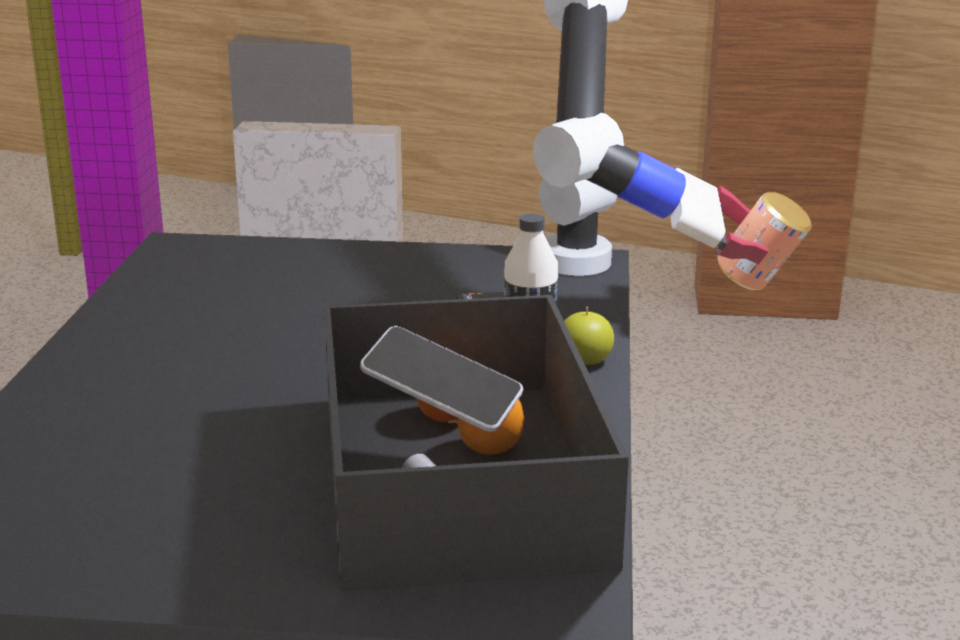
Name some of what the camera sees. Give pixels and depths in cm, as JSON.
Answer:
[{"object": "phone", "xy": [442, 378], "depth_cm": 138.9}]

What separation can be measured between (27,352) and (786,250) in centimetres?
249.2

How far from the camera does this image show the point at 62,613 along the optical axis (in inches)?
46.18

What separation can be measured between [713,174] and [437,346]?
2.38 metres

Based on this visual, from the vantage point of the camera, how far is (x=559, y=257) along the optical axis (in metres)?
1.90

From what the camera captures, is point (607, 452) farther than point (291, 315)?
No

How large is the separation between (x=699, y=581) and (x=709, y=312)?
133.7 cm

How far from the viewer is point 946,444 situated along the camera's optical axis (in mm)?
3135

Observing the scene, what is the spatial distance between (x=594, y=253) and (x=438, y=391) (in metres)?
0.59

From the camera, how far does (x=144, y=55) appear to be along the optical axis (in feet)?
9.78

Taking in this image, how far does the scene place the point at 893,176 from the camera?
3935mm

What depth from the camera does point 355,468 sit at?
4.596 feet

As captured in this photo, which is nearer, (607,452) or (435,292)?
(607,452)

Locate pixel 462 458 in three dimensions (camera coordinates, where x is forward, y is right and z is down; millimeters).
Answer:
(1421, -19, 148)

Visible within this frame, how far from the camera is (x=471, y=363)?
55.63 inches

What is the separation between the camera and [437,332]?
1525 mm

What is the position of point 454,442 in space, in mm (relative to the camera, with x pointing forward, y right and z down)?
(1453, -28, 133)

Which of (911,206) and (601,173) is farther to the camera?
(911,206)
